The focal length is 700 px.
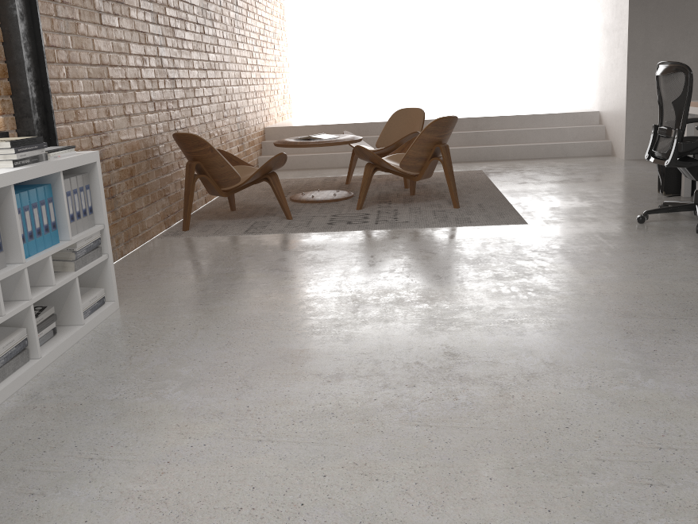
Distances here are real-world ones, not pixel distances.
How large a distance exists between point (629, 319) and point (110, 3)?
373 centimetres

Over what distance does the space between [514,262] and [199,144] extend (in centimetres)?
256

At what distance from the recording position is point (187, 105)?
20.1 feet

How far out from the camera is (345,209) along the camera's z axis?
5933 millimetres

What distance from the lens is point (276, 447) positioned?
215 centimetres

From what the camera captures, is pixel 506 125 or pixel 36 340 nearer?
pixel 36 340

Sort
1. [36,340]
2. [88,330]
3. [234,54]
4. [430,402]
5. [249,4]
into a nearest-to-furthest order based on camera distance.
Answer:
[430,402]
[36,340]
[88,330]
[234,54]
[249,4]

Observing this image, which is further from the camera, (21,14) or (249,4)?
(249,4)

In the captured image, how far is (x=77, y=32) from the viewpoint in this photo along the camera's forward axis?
4100mm

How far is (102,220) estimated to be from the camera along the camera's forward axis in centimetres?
346

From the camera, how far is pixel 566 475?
1.90 metres

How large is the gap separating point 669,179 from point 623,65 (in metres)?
2.78

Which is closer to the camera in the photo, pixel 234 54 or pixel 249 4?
pixel 234 54

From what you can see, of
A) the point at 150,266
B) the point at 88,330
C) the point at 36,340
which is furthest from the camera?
the point at 150,266

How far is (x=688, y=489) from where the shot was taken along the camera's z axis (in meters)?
1.81

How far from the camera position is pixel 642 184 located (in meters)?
6.36

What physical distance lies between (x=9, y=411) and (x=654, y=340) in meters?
2.43

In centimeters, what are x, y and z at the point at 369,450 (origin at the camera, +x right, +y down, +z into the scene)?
(6, 56, 210)

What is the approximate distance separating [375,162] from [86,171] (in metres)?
2.83

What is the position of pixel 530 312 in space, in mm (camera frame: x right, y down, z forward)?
(824, 228, 3182)

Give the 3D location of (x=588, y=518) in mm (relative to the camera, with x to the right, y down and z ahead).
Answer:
(581, 623, 1721)

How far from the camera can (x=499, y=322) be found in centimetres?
308

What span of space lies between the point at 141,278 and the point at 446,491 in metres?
2.77
